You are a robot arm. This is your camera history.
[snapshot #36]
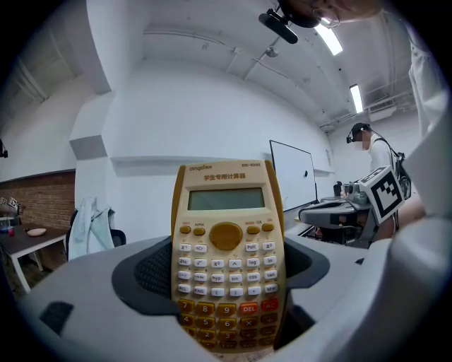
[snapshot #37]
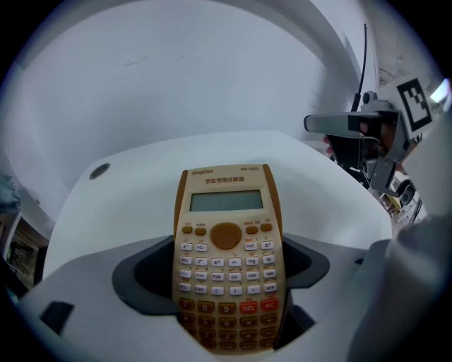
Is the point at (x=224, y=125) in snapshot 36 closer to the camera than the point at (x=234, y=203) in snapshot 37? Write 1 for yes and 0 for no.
0
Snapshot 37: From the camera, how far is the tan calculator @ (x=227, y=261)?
Approximately 0.067 m.
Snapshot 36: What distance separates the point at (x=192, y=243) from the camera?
Approximately 0.078 m.
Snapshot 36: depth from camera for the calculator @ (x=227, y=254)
Approximately 0.071 m.
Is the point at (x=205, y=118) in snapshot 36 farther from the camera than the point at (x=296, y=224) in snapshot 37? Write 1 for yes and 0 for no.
1
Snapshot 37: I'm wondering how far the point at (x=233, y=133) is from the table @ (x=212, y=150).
Approximately 0.171 m.
